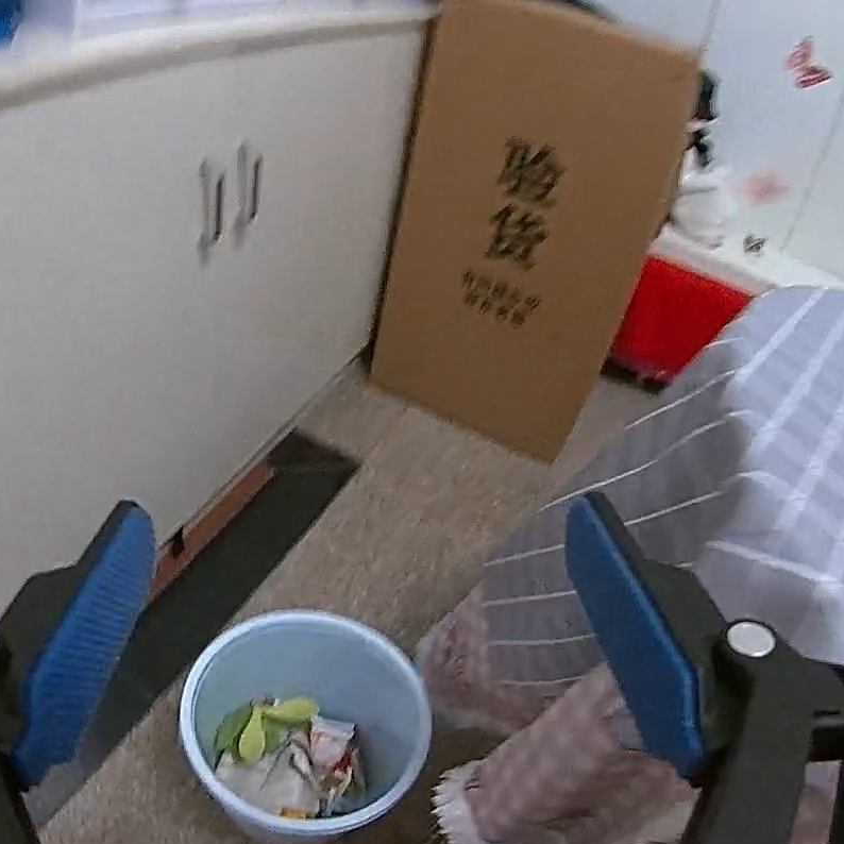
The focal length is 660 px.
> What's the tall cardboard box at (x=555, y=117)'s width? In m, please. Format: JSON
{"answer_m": 0.441}
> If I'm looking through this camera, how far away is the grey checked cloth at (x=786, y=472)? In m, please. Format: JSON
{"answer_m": 0.267}
